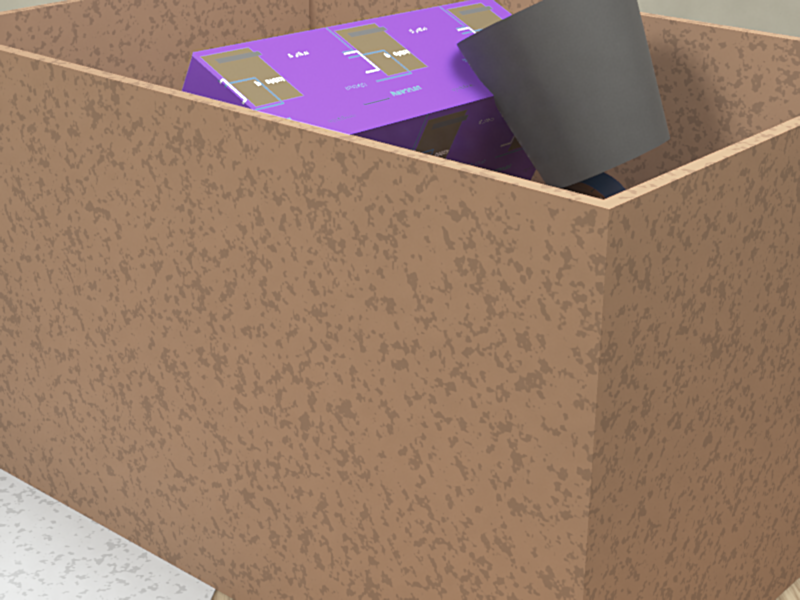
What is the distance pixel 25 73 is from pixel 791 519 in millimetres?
379

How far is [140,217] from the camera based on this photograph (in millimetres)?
589

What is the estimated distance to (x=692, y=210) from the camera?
0.47 metres

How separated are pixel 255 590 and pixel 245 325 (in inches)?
4.84

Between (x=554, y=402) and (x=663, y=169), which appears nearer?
(x=554, y=402)

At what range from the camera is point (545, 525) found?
0.49 meters

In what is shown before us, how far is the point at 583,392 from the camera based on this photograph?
1.510 ft

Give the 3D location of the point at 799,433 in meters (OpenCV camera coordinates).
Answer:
(0.166, 0.055, 0.598)

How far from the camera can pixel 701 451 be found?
0.53 metres

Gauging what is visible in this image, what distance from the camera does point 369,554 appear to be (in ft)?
1.82

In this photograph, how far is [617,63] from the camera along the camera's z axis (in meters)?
0.62

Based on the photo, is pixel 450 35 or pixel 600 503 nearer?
pixel 600 503

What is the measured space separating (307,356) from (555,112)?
16.5 cm

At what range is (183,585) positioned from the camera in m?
0.63

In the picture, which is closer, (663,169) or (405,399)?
(405,399)

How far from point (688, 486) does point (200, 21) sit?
0.40 metres

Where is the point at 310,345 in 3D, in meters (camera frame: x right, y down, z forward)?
(-0.034, 0.017, 0.542)
